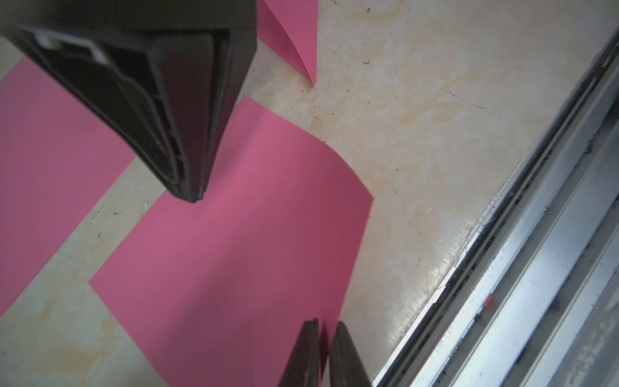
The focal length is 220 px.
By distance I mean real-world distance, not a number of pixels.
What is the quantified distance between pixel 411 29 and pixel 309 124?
0.12 m

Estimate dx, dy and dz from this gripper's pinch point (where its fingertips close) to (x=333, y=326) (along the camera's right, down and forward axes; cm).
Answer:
(1.1, 2.1, 3.6)

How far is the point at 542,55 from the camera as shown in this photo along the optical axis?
0.17 metres

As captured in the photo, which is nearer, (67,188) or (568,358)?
(568,358)

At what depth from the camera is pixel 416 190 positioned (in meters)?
0.15

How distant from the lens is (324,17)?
191mm

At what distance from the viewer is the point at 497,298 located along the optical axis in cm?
13.7

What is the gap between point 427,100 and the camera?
0.17 m

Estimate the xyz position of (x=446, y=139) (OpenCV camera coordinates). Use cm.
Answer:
(9.8, -4.3, 16.0)

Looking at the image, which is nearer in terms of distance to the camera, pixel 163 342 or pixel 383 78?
pixel 163 342

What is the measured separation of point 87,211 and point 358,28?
264 millimetres

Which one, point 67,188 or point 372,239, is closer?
point 372,239

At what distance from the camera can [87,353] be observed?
5.90 inches

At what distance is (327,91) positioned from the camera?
176 mm

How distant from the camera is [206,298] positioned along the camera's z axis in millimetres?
149

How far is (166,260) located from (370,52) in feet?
0.73

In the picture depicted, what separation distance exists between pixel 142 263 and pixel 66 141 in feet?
0.43

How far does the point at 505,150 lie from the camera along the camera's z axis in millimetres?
155

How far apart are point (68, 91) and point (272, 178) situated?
105mm

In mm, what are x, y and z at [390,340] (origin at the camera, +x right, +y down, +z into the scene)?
(48, 82, 137)

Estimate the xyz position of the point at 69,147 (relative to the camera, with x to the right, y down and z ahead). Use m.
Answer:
(-0.211, -0.044, 0.186)

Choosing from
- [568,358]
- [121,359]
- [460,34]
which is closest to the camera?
[568,358]

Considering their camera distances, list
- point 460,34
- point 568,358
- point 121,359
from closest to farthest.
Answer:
point 568,358
point 121,359
point 460,34

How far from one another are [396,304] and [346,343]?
0.08 m

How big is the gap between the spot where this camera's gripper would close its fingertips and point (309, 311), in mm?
50

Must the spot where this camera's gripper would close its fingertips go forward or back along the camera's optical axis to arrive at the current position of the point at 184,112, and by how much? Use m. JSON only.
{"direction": "back", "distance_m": 0.024}

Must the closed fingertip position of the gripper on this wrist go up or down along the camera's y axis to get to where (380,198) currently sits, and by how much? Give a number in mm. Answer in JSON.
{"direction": "up", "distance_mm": 52}
